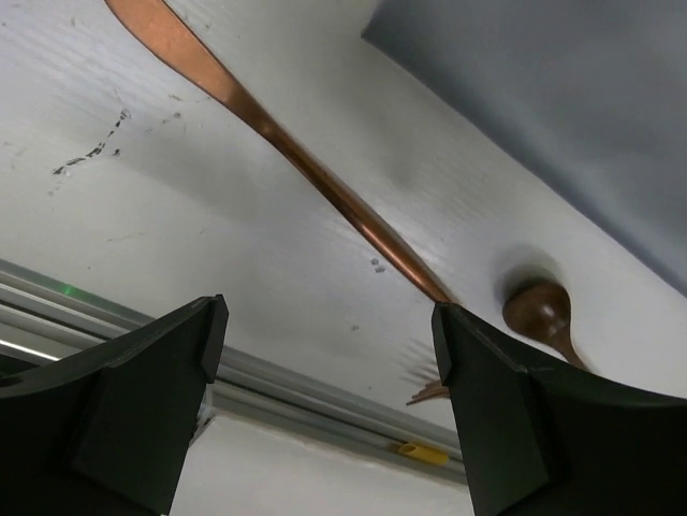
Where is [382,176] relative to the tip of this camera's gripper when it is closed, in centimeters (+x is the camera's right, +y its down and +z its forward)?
(2.2, -5.1, 2.0)

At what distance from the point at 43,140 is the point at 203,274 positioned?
0.078 metres

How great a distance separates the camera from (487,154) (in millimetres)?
166

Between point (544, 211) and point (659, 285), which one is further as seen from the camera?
point (659, 285)

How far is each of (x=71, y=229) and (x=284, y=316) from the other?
0.100 m

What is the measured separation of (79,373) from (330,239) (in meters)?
0.117

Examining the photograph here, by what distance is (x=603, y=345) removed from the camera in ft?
0.791

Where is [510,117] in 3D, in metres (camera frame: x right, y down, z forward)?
(0.062, -0.054, 0.156)

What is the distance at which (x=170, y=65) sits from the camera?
13.9 centimetres

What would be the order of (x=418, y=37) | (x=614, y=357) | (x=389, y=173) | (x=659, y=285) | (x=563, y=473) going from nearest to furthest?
(x=563, y=473) < (x=418, y=37) < (x=389, y=173) < (x=659, y=285) < (x=614, y=357)

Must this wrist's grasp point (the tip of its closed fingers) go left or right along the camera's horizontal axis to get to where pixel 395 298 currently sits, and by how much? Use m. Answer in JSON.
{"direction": "right", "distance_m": 0.032}

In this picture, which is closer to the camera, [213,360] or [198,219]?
[213,360]

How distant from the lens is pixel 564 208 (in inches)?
7.24

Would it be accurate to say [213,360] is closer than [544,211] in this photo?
Yes

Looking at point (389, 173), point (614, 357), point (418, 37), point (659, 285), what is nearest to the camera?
point (418, 37)

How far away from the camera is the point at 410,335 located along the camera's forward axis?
22.5cm

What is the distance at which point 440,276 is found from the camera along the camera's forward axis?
20.2 cm

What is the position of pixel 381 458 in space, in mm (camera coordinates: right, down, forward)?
(27, 137, 293)

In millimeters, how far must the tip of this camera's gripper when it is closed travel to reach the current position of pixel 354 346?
84

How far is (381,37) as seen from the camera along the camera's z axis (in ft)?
0.453

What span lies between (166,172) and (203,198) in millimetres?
16

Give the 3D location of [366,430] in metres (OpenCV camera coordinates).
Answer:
(0.015, 0.112, 0.279)

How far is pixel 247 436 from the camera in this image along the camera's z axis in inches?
10.18

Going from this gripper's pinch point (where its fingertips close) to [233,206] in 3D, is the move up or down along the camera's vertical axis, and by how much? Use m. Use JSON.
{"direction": "up", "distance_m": 0.039}

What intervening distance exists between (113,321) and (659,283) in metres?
0.276

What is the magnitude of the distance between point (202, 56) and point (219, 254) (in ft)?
0.264

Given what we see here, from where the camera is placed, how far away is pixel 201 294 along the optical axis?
0.650 feet
